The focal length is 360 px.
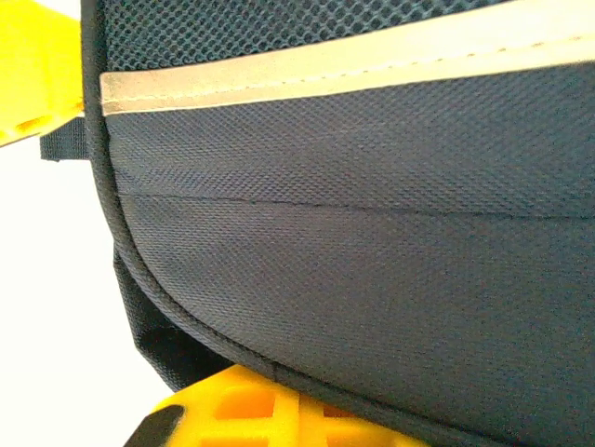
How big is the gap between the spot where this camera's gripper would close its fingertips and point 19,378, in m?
0.263

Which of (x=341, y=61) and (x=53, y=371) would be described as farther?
(x=53, y=371)

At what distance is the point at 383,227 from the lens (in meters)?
0.060

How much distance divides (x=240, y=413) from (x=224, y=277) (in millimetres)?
27

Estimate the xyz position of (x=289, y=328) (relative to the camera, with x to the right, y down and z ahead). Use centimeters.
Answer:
(-0.2, 1.9, 6.7)

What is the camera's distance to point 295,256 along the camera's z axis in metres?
0.066

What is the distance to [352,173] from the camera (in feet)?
0.199

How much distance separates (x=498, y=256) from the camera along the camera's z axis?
53 mm

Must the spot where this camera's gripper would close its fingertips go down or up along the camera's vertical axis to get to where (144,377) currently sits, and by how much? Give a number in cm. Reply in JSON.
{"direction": "down", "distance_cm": 5.1}

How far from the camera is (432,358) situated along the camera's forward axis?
56 mm

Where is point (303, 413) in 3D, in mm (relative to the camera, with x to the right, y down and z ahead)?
(1, 33, 62)

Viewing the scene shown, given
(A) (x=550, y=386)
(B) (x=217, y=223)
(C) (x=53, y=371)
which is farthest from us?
(C) (x=53, y=371)

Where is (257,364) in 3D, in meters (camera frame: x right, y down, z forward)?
(-0.008, 0.027, 0.070)

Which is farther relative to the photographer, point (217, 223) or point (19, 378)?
point (19, 378)

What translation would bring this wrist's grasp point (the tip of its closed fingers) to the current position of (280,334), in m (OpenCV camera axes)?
(-0.005, -0.015, -0.026)

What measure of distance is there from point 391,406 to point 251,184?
4.6 centimetres

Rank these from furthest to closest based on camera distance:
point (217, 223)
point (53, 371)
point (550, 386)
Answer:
point (53, 371)
point (217, 223)
point (550, 386)

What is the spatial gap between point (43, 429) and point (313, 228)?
0.284m

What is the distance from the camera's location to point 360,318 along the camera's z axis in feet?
0.199

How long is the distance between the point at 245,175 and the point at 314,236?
18mm

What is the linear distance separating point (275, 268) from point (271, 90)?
0.033 meters

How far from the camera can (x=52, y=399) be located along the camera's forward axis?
0.238 m

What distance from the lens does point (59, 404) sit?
0.769 ft

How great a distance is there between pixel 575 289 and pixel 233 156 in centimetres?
5.8

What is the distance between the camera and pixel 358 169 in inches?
2.36

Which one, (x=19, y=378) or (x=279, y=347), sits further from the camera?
(x=19, y=378)

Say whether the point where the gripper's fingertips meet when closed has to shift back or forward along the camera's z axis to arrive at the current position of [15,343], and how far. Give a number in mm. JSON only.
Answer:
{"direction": "forward", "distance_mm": 162}
